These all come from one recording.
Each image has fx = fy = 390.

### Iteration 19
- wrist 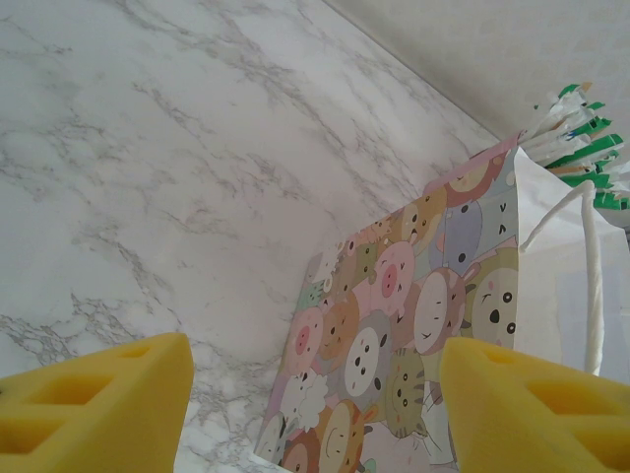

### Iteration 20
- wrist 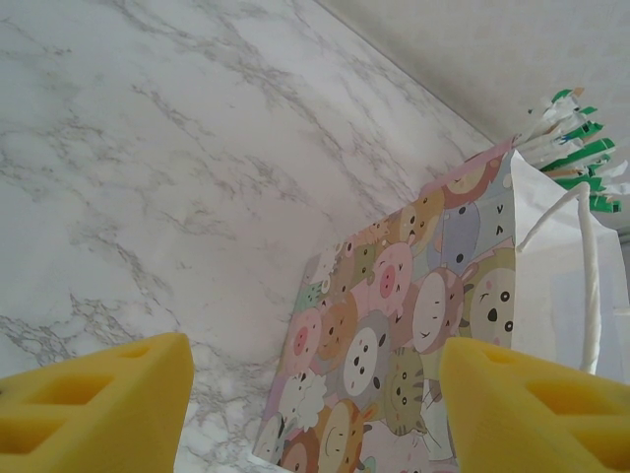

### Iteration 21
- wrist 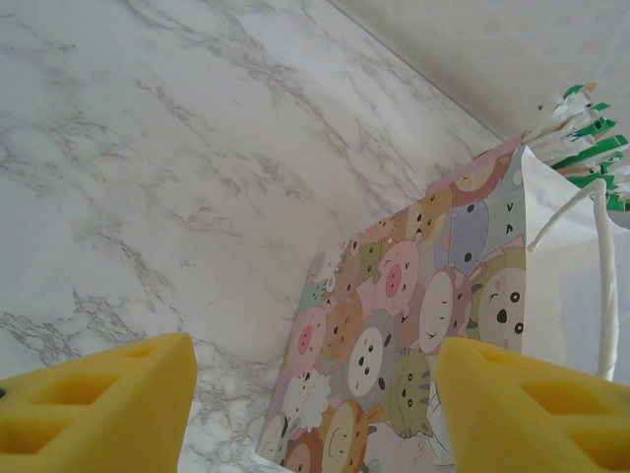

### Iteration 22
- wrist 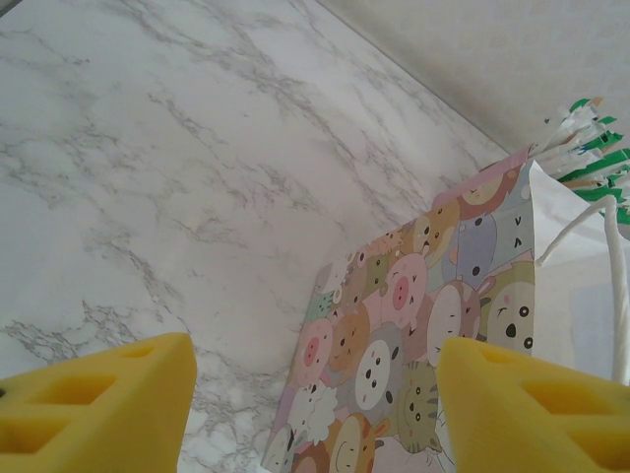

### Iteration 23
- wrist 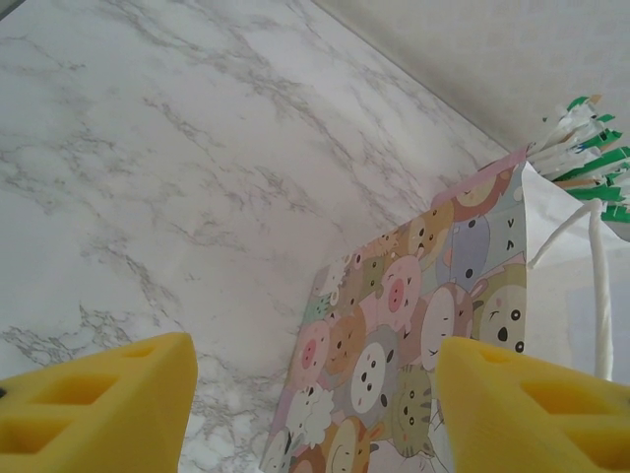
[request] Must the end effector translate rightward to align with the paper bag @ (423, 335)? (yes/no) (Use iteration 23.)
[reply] yes
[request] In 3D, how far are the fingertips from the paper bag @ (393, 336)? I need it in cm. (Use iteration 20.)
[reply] 18.2 cm
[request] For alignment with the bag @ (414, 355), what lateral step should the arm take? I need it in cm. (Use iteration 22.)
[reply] right: 6.2 cm
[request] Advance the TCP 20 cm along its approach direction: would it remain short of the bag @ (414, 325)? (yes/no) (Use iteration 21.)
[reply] no
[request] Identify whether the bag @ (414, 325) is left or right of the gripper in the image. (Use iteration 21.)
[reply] right
